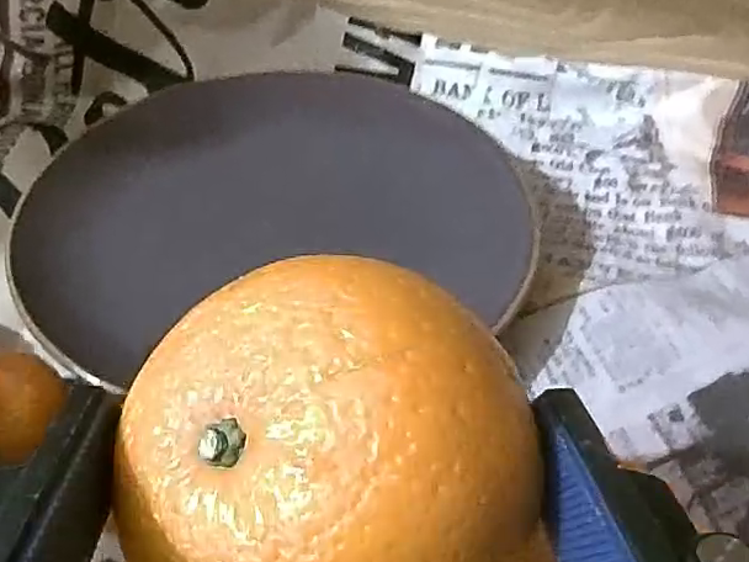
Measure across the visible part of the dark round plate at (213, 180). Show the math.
Actual size: about 19.4 cm
Opposite edges: (8, 258), (518, 178)
Apparent size = sqrt((518 - 8)^2 + (258 - 178)^2) = 516 px
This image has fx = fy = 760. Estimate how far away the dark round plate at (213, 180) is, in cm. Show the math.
Depth = focal length * actual size / apparent size = 760 * 19.4 / 516 = 28.6 cm
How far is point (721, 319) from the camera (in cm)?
25.2
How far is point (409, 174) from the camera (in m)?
0.310
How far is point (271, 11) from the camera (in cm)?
39.5
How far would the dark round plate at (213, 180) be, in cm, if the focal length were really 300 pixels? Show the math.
Depth = focal length * actual size / apparent size = 300 * 19.4 / 516 = 11.3 cm
